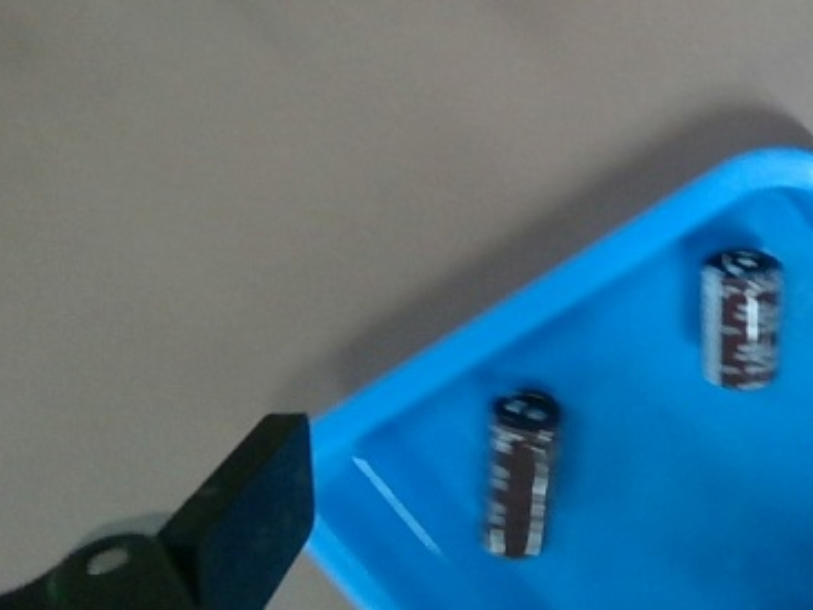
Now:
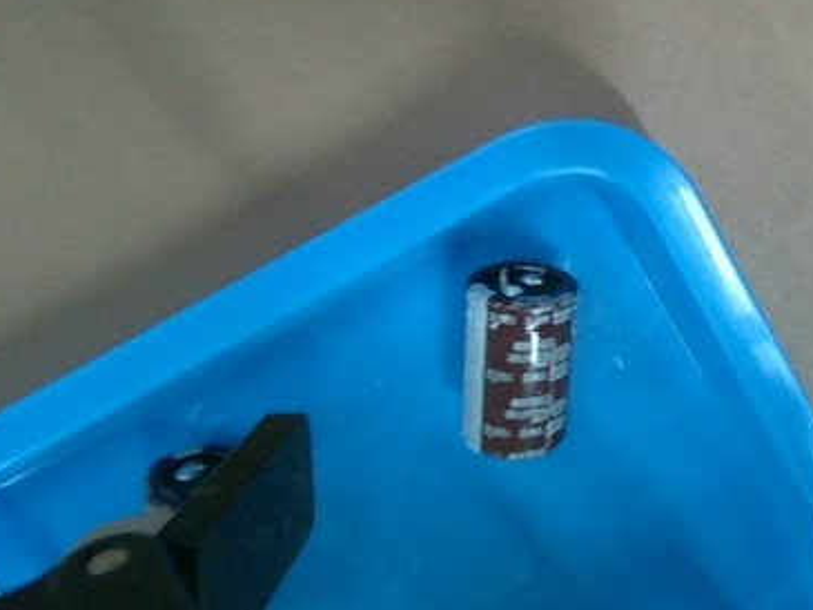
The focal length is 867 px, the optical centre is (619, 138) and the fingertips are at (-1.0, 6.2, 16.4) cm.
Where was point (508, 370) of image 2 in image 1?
[735, 325]
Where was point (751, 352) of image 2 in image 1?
out of view
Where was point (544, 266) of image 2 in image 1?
[755, 251]
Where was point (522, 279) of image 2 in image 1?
[740, 261]
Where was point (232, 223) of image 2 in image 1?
[531, 235]
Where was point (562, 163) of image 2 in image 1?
[763, 179]
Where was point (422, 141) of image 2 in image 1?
[660, 169]
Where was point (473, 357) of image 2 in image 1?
[710, 317]
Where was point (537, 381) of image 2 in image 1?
[757, 333]
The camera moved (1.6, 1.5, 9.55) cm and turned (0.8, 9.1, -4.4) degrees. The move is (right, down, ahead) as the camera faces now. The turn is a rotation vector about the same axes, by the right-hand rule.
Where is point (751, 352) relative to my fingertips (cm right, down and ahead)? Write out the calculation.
In image 1: out of view, so can't triangulate
Depth ~ 23.0 cm
Right of the camera = (x - centre x) * depth / focal length = (751 - 619) * 23.0 / 867 = 3.5 cm
Down from the camera = (y - centre y) * depth / focal length = (352 - 138) * 23.0 / 867 = 5.7 cm
Offset = (right, down, depth) - fingertips = (3.5, 5.7, 23.0) - (-1.0, 6.2, 16.4) = (4.5, -0.5, 6.6) cm
Between the fingers? no
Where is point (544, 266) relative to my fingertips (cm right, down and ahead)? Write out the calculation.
In image 1: (755, 251)
Lens distortion: small
Without the rotation = (755, 251) rotated by (-0.8, -9.1, 4.4) degrees = (607, 267)
Shift in x = 607 - 544 = 63 px
Pixels from centre = 607 - 619 = -12 px
Depth = (focal length * move right - pixels from centre * move ahead) / shift = (867 * 1.6 - (-12) * 9.55) / 63 = (1387.2 - (-114.6)) / 63 = 1501.8 / 63 = 23.8 cm
Right of the camera = (x - centre x) * depth / focal length = (544 - 619) * 23.8 / 867 = -2.1 cm
Down from the camera = (y - centre y) * depth / focal length = (266 - 138) * 23.8 / 867 = 3.5 cm
Offset = (right, down, depth) - fingertips = (-2.1, 3.5, 23.8) - (-1.0, 6.2, 16.4) = (-1.1, -2.7, 7.4) cm
Between the fingers? no
